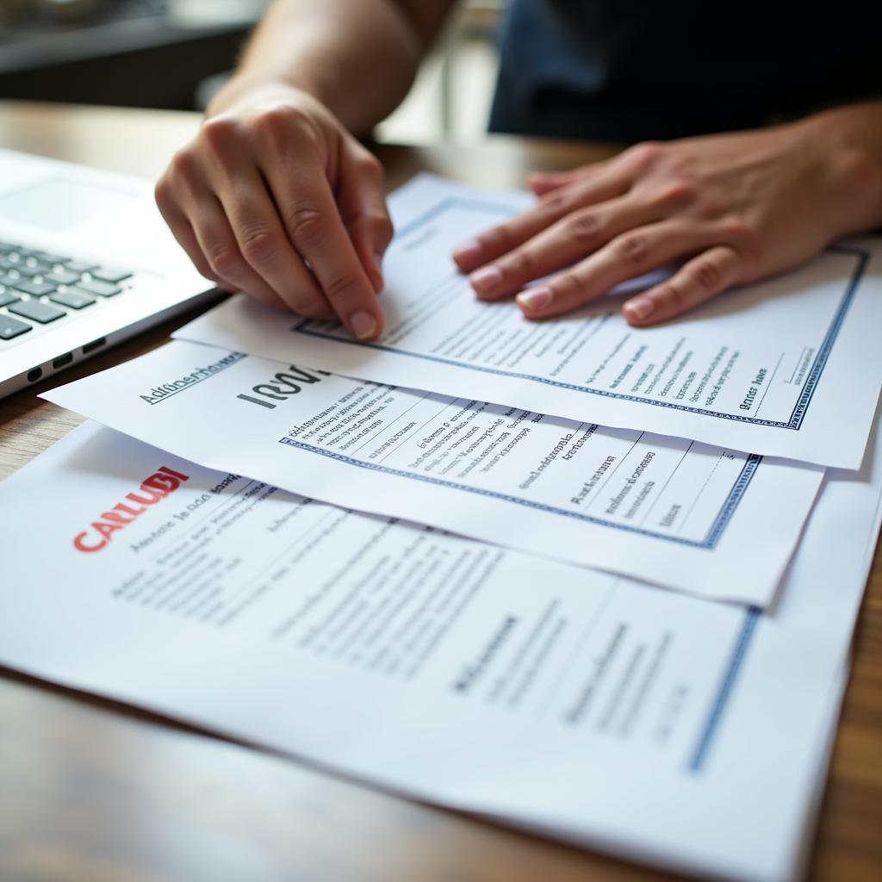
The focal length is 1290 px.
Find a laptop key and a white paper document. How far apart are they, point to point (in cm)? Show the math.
Laptop key: at (37, 310), depth ~ 50.2 cm
White paper document: at (468, 468), depth ~ 43.0 cm
Difference in the image plane ~ 17.7 cm
Depth difference = 50.2 - 43.0 = 7.2 cm
Distance = sqrt(difference in the image plane**2 + depth difference**2) = sqrt(17.7**2 + 7.2**2) = 19.1 cm
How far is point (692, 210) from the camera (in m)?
0.571
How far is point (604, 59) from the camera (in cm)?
72.1
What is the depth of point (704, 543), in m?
0.397
